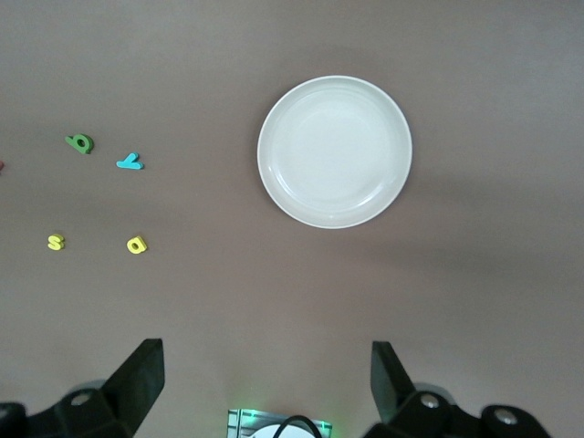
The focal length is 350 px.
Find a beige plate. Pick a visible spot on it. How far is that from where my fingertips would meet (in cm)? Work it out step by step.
Where the fingertips would meet: pixel (271, 349), depth ≈ 16.4 cm
Beige plate: pixel (334, 150), depth ≈ 47.2 cm
Ahead = object depth − fingertip depth = 47.2 − 16.4 = 30.8 cm
Right of the fingertips ≈ 6.4 cm
Down from the fingertips ≈ -15.4 cm
Total distance = √(ahead² + right² + down²) = √(30.8² + 6.4² + (-15.4)²) = 35.0 cm
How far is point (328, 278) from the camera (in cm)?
54.7
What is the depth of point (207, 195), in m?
0.51
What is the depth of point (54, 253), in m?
0.57
